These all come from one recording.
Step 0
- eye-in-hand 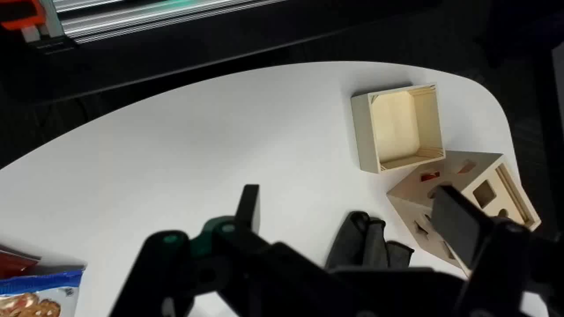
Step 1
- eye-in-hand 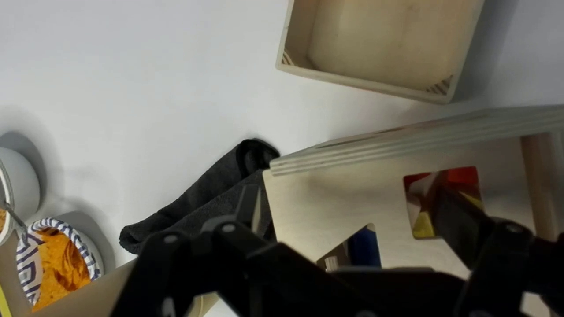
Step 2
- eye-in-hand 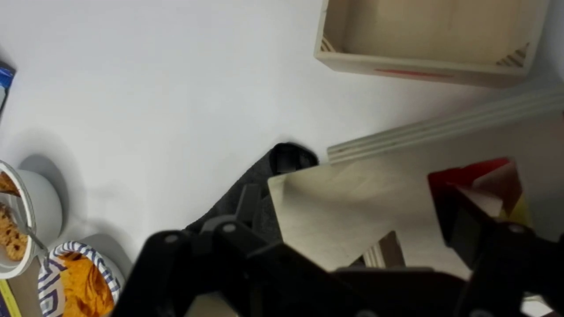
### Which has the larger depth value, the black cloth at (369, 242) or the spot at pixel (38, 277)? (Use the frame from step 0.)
The black cloth at (369, 242).

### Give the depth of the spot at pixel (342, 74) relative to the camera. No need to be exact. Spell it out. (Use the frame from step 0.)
Fifty-seven centimetres.

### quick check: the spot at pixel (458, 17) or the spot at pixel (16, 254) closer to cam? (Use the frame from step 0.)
The spot at pixel (16, 254).

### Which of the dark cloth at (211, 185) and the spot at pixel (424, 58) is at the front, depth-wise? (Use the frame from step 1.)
The spot at pixel (424, 58).

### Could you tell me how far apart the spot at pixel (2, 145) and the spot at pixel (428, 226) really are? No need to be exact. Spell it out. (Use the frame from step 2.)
Sixty-two centimetres.

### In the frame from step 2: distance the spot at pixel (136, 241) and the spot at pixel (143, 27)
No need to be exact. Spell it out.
Twenty-six centimetres.

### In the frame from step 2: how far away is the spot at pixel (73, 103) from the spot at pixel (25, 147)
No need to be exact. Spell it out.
Thirteen centimetres.

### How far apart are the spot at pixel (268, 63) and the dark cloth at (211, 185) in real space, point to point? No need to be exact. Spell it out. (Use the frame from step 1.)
Fourteen centimetres.

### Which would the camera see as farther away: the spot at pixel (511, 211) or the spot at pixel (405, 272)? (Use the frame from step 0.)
The spot at pixel (511, 211).

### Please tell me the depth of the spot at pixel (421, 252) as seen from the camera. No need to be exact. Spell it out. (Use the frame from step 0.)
Sixty-four centimetres.

